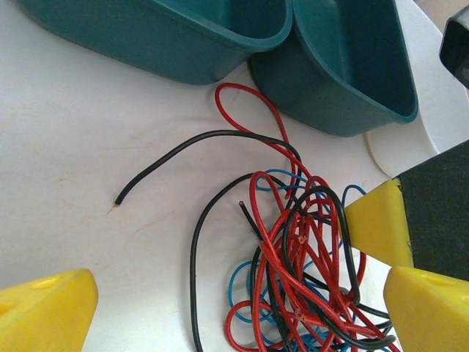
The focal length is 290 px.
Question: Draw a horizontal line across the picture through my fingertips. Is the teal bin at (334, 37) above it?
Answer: Yes.

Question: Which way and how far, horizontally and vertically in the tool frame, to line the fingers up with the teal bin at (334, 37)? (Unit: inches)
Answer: Right by 4.6 inches, up by 2.9 inches.

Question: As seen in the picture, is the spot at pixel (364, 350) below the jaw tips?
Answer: Yes.

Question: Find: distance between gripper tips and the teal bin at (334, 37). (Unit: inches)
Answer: 13.6 inches.

